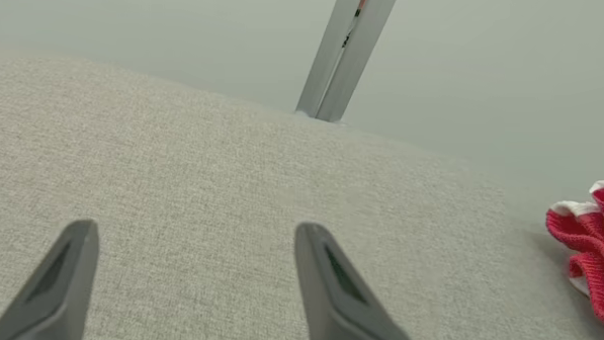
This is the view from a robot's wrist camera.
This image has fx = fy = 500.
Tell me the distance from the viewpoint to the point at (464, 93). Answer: 0.815 m.
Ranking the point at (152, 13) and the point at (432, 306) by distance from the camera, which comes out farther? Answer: The point at (152, 13).
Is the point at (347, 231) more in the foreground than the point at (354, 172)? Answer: Yep.
